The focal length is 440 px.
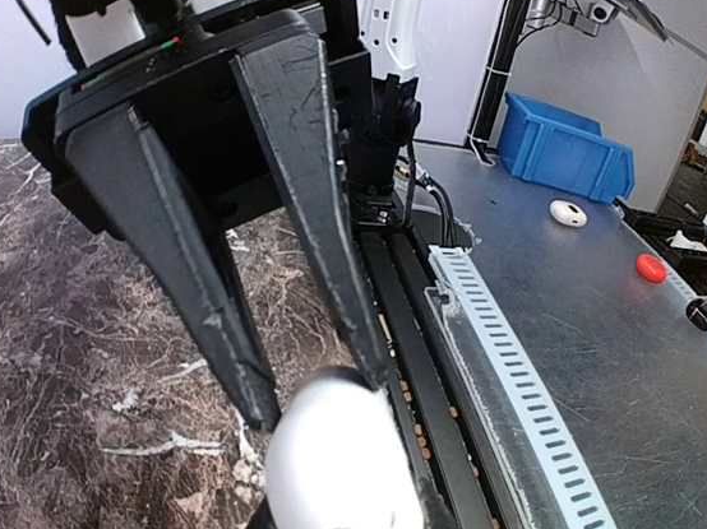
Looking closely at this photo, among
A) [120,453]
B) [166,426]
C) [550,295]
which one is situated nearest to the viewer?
[120,453]

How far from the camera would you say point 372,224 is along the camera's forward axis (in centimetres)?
44.9

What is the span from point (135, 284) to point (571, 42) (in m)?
0.991

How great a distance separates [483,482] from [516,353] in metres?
0.123

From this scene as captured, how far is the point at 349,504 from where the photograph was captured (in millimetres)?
57

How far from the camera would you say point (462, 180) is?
2.035 feet

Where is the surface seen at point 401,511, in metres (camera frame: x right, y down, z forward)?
(0.008, 0.040, 0.063)

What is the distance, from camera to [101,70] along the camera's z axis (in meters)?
0.095

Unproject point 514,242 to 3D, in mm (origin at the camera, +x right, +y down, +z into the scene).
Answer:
(189, -26, 490)

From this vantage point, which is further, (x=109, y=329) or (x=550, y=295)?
(x=550, y=295)

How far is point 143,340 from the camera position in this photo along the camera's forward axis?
0.912ft

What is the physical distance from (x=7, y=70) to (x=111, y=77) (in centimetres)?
70.8

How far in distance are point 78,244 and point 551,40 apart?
3.165ft

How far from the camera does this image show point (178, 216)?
8.3 centimetres

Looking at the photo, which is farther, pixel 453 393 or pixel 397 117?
pixel 397 117

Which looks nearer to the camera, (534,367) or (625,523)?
(625,523)

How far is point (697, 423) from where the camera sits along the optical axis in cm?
29.3

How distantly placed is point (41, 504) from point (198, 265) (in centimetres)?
20.4

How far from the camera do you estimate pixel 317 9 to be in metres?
0.105

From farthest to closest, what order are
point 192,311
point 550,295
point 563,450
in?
point 550,295 > point 563,450 > point 192,311

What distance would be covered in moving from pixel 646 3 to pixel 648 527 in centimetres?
112.2

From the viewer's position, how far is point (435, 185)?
55.8 centimetres

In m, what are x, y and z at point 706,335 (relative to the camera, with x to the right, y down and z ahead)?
(0.432, 0.085, 0.410)
